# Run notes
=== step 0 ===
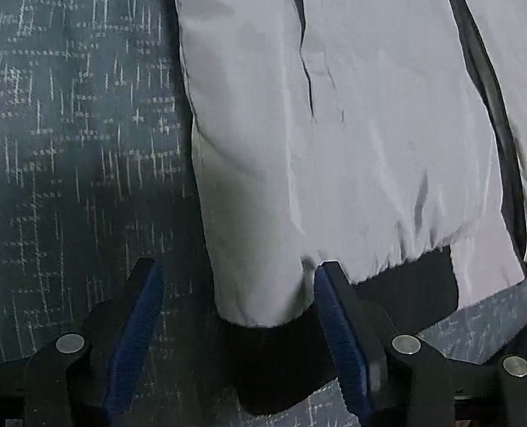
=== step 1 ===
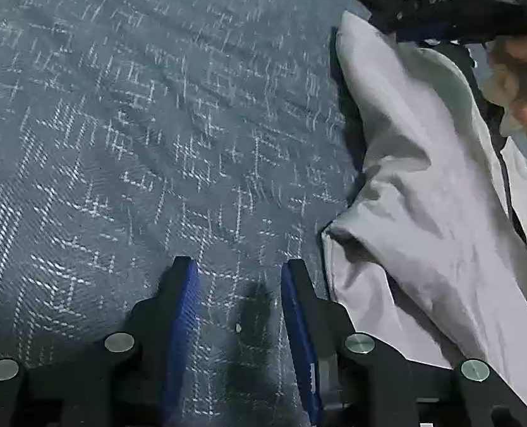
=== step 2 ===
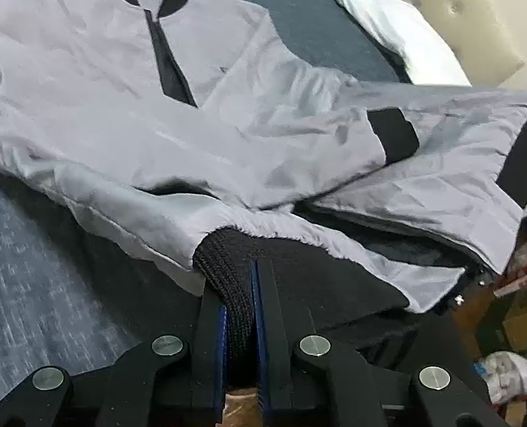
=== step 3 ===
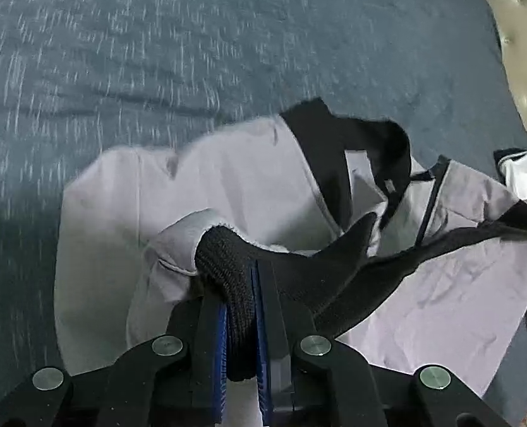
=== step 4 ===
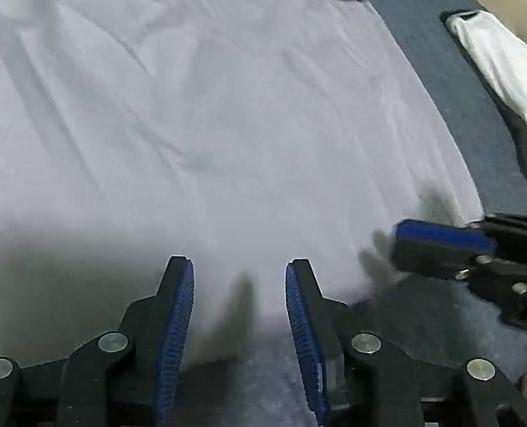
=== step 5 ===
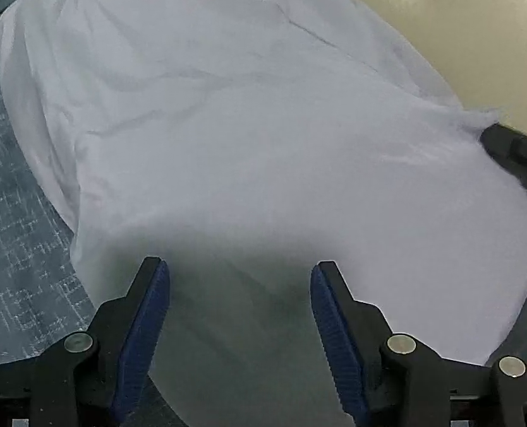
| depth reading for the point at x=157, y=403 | 7.6in |
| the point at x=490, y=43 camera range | 12.4in |
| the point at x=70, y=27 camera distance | 7.0in |
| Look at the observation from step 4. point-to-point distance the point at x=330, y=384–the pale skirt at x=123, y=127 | 6.8in |
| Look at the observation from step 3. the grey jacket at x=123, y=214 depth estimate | 7.8in |
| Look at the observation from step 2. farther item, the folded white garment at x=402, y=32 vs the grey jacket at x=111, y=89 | the folded white garment |
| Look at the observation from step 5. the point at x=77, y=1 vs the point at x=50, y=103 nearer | the point at x=50, y=103 |
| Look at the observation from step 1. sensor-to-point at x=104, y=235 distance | 4.8in |
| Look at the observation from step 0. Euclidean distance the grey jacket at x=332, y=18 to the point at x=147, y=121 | 4.3in |
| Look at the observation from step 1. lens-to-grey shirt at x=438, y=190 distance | 8.1in |
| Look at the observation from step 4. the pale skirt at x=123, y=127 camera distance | 7.8in |
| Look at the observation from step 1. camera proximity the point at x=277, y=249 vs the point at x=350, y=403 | the point at x=350, y=403 |
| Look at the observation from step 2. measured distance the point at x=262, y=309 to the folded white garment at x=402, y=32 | 33.8in |
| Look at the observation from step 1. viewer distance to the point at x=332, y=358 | 3.3in |
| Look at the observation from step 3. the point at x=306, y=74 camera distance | 13.6in |
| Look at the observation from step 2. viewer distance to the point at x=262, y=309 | 4.0in |
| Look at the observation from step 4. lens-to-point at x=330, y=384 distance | 3.0in |
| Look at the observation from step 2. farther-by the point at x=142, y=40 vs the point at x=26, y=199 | 5.4in |
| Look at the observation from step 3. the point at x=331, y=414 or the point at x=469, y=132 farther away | the point at x=469, y=132 |
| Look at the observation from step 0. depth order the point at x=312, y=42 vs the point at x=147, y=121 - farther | the point at x=312, y=42 |
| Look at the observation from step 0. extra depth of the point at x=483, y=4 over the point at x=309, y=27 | 4.1in |
